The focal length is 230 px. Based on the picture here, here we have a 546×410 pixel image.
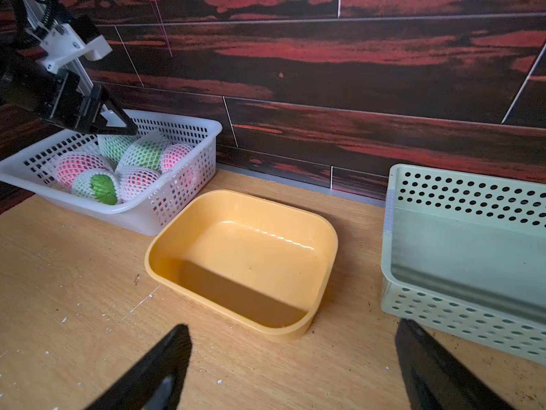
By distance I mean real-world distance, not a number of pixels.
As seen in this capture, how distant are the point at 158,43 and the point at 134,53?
84mm

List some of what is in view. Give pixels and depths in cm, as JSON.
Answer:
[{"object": "yellow tub", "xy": [241, 199], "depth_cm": 38.3}]

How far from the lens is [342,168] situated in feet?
1.445

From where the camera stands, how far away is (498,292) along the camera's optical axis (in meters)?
0.278

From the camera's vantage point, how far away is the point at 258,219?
38.5 centimetres

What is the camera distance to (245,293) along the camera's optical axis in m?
0.327

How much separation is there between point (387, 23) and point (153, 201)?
1.324 feet

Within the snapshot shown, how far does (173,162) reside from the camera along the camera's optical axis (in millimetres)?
457

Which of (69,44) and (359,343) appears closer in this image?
(359,343)

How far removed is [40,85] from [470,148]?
58.5cm

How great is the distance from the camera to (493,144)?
11.83 inches

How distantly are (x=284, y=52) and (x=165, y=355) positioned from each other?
38.7 centimetres

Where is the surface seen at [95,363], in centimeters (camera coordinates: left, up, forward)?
(21.5, -18.0, 29.7)

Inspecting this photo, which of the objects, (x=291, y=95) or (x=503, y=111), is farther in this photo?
(x=291, y=95)

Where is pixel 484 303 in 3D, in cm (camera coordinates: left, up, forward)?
(-27.1, -11.8, 27.3)

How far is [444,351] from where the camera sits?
7.1cm

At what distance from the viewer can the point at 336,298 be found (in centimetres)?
30.8

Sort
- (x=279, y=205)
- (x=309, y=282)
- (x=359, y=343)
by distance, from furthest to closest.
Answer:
1. (x=279, y=205)
2. (x=309, y=282)
3. (x=359, y=343)
